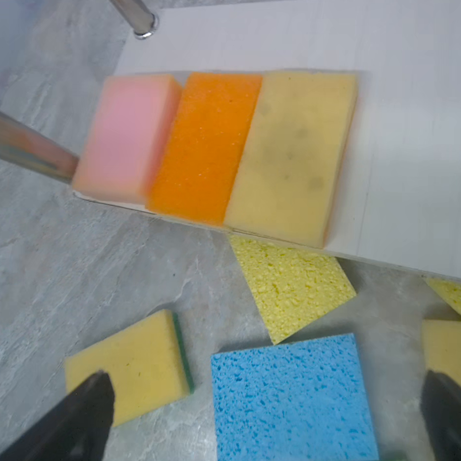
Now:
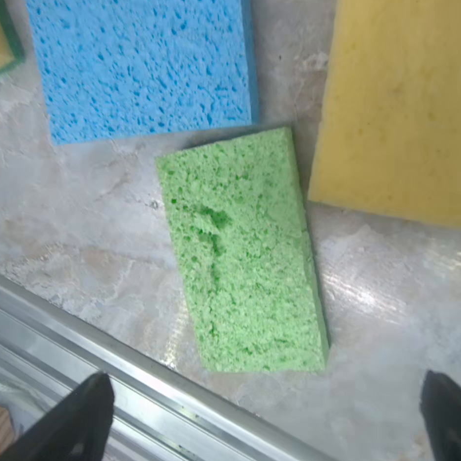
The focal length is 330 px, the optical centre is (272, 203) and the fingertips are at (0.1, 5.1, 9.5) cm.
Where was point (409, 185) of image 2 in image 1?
out of view
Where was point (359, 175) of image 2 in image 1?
out of view
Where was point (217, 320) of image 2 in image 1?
out of view
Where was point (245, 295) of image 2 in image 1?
out of view
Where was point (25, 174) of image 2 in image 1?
out of view
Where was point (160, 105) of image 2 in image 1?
[307, 441]
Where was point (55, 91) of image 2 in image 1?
[225, 425]
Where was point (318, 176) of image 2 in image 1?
out of view
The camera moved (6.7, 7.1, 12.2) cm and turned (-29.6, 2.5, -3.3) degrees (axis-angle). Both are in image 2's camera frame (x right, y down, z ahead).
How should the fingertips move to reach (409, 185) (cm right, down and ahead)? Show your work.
In image 1: out of view, so can't triangulate
Depth by eye ≈ 14.7 cm
Right of the camera = (x − centre x) × depth ÷ focal length = (409 − 272) × 14.7 ÷ 330 = 6.1 cm
Down from the camera = (y − centre y) × depth ÷ focal length = (185 − 203) × 14.7 ÷ 330 = -0.8 cm
From the fingertips = (right, down, depth) − fingertips = (6.1, -0.8, 14.7) − (0.1, 5.1, 9.5) = (6.0, -5.9, 5.2) cm
Between the fingers? no
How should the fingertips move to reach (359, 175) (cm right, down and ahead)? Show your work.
In image 1: out of view, so can't triangulate
Depth by eye ≈ 15.1 cm
Right of the camera = (x − centre x) × depth ÷ focal length = (359 − 272) × 15.1 ÷ 330 = 4.0 cm
Down from the camera = (y − centre y) × depth ÷ focal length = (175 − 203) × 15.1 ÷ 330 = -1.3 cm
From the fingertips = (right, down, depth) − fingertips = (4.0, -1.3, 15.1) − (0.1, 5.1, 9.5) = (3.9, -6.4, 5.6) cm
Between the fingers? no
